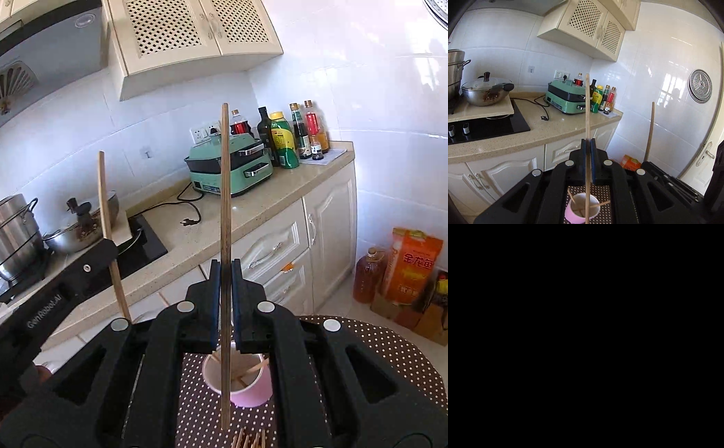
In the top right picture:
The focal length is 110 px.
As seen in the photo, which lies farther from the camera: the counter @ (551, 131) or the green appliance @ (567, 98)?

the green appliance

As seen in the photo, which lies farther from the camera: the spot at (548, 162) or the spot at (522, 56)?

the spot at (522, 56)

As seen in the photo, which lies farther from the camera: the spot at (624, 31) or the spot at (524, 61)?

the spot at (624, 31)

